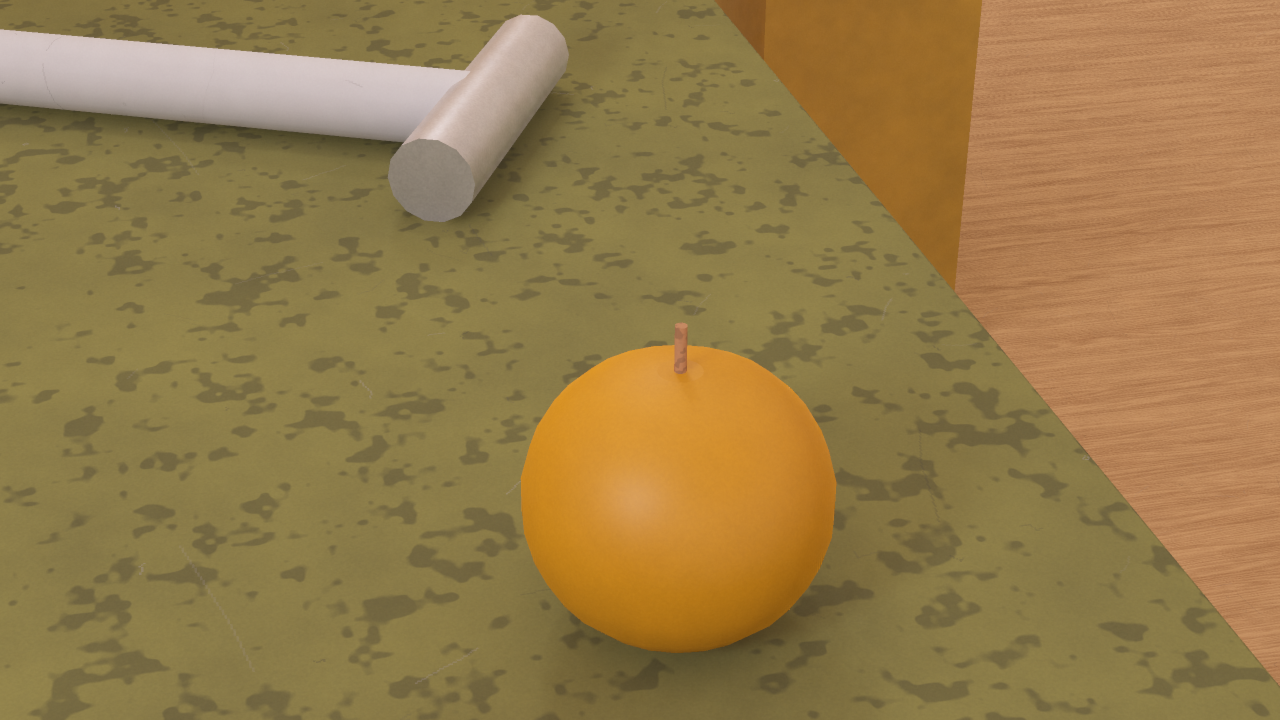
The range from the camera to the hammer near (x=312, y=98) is 62.3cm.
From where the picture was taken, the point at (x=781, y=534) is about 37.7cm away.
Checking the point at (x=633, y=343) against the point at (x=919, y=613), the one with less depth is the point at (x=919, y=613).
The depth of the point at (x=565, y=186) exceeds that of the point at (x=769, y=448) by 22.9cm.
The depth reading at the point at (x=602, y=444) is 37.7cm.
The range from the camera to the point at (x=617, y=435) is 37.6cm.
